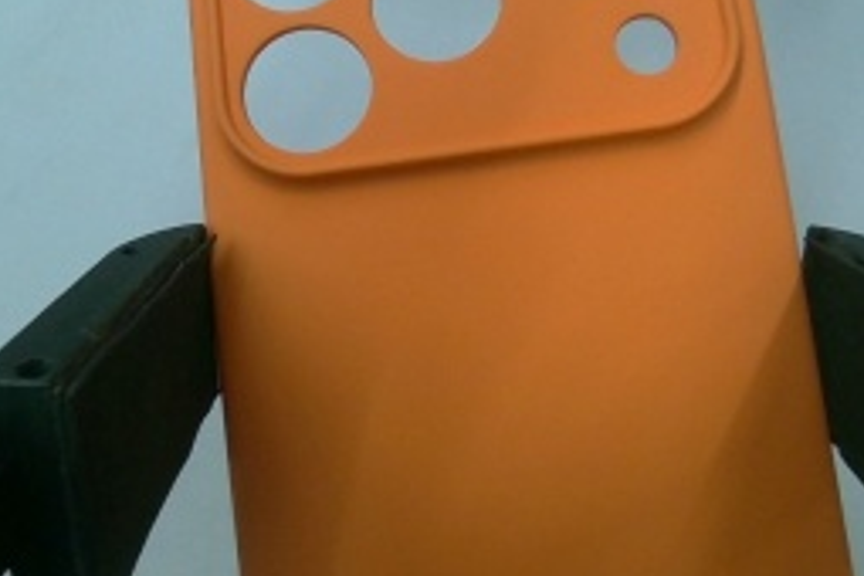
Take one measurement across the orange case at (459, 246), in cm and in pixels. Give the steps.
True size ≈ 6.7 cm
Opposite edges: (214, 271), (787, 214)
Apparent size = √((787 − 214)² + (271 − 214)²) = 576 px
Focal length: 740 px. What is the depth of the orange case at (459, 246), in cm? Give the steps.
Depth = focal length × true size / apparent size = 740 × 6.7 / 576 = 8.6 cm
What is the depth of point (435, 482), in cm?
8.4
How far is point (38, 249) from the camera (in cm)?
25.1
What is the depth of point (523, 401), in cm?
8.4
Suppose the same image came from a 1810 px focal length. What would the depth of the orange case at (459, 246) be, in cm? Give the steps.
Depth = focal length × true size / apparent size = 1810 × 6.7 / 576 = 21.1 cm
